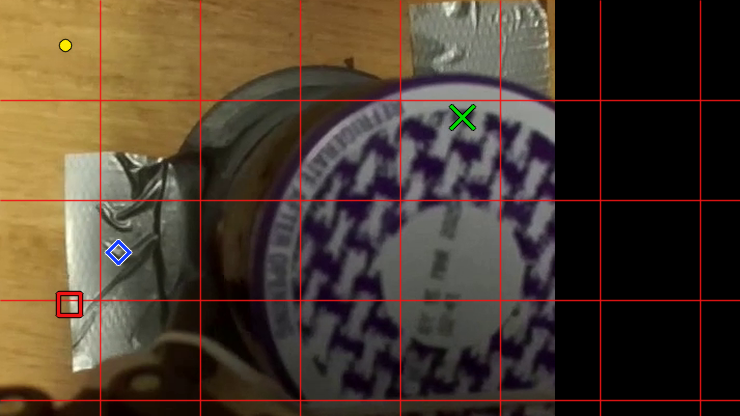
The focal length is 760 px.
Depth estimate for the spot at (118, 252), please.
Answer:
0.240 m
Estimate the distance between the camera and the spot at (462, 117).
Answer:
0.113 m
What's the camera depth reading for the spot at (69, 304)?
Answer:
0.241 m
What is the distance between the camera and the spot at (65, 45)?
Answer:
0.238 m
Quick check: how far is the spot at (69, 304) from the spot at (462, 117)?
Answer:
0.164 m
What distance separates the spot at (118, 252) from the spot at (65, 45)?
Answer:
0.067 m
